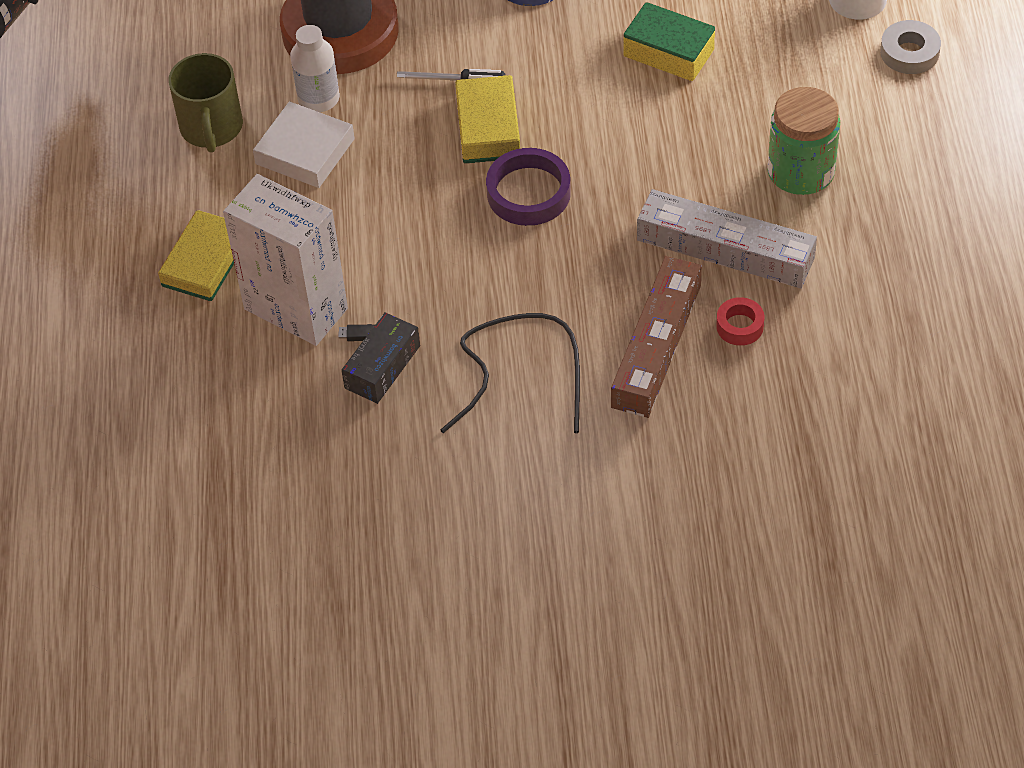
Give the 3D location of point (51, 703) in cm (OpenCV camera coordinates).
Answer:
(-45.6, 31.6, 233.8)

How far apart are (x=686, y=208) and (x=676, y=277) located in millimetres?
98

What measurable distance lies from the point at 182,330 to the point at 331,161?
27.6 cm

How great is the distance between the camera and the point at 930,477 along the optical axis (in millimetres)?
2451

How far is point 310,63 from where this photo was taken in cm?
271.9

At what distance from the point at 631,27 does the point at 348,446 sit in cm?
64.6

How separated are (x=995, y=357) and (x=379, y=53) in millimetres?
817

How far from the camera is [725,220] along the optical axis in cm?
261.2

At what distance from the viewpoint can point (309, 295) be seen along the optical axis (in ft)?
8.241

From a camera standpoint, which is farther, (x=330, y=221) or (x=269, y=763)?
(x=330, y=221)

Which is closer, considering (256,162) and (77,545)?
(77,545)

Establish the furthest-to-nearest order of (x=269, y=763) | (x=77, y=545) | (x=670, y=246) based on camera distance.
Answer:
(x=670, y=246) > (x=77, y=545) > (x=269, y=763)

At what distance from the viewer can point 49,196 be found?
8.931ft

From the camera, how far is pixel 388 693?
2330mm

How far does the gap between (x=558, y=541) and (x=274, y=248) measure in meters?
0.427

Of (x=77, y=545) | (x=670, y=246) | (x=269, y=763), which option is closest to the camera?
(x=269, y=763)

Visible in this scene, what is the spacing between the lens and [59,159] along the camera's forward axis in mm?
2755

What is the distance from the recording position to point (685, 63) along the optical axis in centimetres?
276.5

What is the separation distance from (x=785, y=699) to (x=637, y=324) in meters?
0.455

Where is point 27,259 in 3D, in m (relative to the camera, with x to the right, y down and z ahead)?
(-0.548, -0.141, 2.669)

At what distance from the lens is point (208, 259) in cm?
262.7

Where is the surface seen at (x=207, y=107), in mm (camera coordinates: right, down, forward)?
(-348, -316, 2701)

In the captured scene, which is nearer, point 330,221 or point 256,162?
point 330,221
